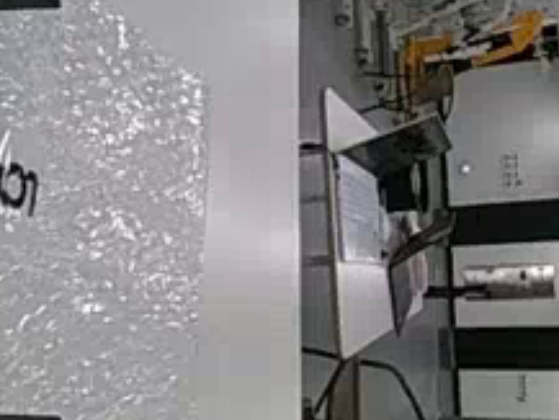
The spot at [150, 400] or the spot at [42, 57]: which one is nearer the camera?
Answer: I'd say the spot at [42, 57].
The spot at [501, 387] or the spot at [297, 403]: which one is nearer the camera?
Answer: I'd say the spot at [297, 403].
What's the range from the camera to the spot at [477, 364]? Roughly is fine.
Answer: Somewhere near 7.9 m.
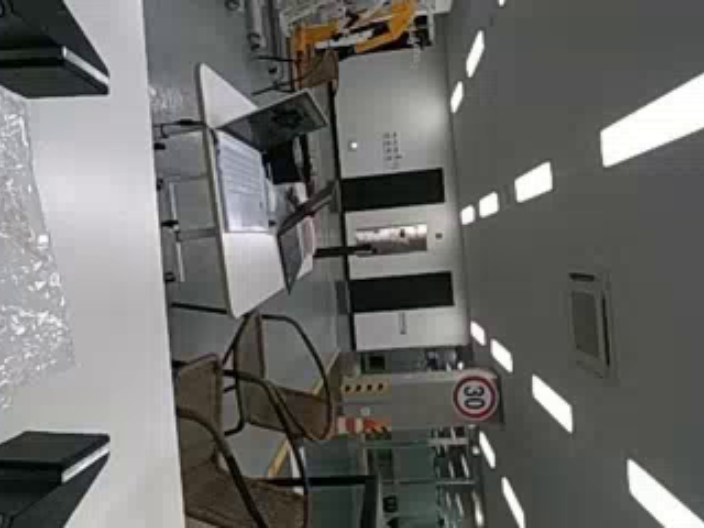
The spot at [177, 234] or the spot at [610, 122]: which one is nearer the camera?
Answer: I'd say the spot at [177, 234].
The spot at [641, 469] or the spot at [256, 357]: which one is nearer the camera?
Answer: I'd say the spot at [256, 357].
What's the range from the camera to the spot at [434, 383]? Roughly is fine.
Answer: Somewhere near 6.4 m.
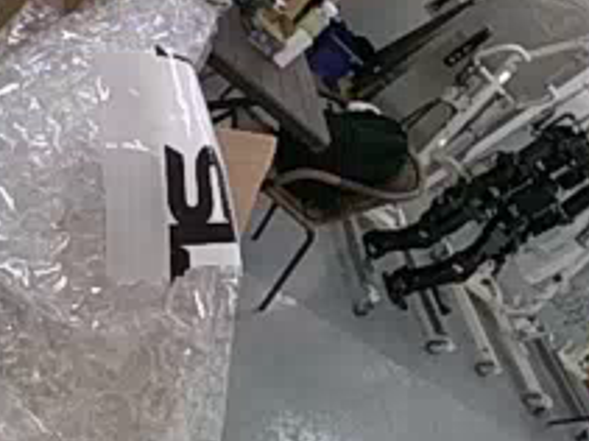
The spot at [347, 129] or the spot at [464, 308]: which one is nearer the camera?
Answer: I'd say the spot at [347, 129].
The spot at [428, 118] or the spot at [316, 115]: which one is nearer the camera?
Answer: I'd say the spot at [316, 115].
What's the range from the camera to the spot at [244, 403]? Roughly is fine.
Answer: Somewhere near 2.0 m.
